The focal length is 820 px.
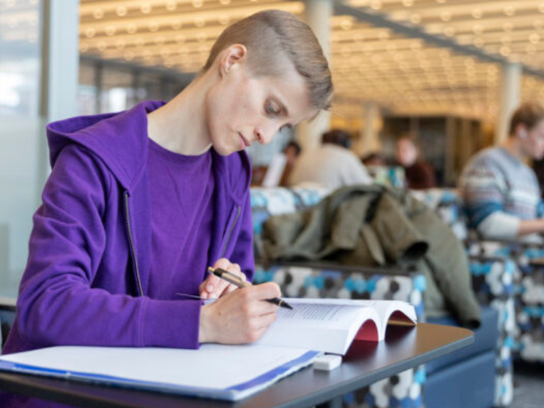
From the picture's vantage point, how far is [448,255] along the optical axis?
312 cm

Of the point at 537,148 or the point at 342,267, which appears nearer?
the point at 342,267

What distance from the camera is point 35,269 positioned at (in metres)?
1.25

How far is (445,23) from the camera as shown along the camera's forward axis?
12.9 meters

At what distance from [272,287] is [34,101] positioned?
2.12 m

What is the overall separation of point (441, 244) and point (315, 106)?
1.81m

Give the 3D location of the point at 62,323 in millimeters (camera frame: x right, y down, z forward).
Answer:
(-306, 175, 1190)

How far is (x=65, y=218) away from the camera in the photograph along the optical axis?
129 cm

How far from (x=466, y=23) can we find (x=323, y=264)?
1099 cm

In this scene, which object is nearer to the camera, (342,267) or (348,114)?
(342,267)

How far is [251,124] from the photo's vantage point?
4.70 feet

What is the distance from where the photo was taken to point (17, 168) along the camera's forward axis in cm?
299

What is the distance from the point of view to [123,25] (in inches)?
555

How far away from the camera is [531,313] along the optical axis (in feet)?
14.2

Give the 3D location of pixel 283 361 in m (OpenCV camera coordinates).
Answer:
(0.02, 0.21, 1.10)

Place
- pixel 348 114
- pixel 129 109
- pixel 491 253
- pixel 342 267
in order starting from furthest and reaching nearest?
pixel 348 114
pixel 491 253
pixel 342 267
pixel 129 109

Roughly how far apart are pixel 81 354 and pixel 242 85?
1.81ft

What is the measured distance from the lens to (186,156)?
161cm

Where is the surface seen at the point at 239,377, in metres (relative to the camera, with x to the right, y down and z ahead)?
(-0.04, 0.21, 0.99)

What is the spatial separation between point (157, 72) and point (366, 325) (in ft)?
60.5

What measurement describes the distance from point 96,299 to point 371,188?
7.20 ft

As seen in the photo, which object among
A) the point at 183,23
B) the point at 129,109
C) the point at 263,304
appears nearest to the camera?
the point at 263,304

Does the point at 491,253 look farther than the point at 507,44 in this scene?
No
